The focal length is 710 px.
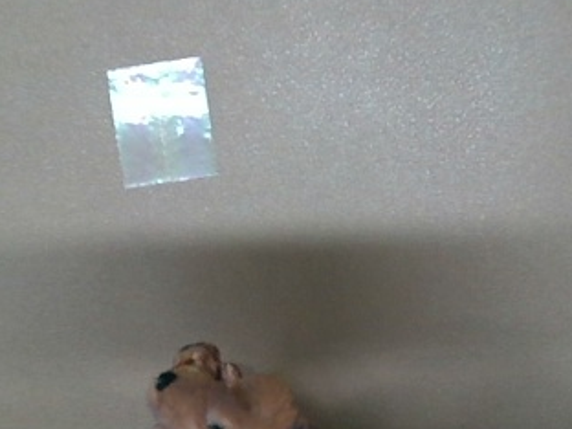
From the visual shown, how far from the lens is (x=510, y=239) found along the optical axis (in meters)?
0.174

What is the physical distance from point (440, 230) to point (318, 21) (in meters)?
0.059

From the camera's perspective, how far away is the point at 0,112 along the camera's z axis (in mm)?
177

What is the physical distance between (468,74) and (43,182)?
108 millimetres

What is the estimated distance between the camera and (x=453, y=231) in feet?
0.571

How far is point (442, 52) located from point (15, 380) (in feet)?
0.442

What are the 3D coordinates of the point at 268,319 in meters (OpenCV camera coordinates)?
(-0.004, 0.026, 0.177)

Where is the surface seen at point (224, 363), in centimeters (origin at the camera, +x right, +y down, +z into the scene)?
(-1.1, 2.6, 12.5)

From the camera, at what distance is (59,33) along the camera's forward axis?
0.575 feet

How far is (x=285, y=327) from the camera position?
0.177 meters

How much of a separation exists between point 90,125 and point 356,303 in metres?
0.079

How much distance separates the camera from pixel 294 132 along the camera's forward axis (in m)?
0.174

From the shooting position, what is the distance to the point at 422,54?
17.2 cm

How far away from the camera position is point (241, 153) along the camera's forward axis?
0.575 feet

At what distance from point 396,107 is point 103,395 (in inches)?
4.05

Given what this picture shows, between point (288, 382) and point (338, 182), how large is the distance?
5.1cm

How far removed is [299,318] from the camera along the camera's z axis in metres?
0.177

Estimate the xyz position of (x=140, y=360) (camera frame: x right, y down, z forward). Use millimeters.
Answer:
(-37, 37, 179)
